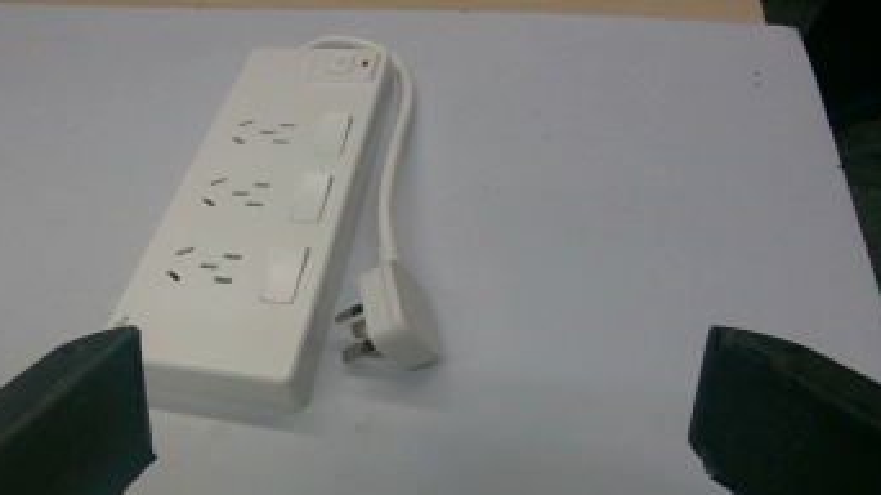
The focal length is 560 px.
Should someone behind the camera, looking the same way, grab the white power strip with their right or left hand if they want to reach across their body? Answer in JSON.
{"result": "right"}

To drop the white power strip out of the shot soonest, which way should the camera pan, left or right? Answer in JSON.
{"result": "right"}

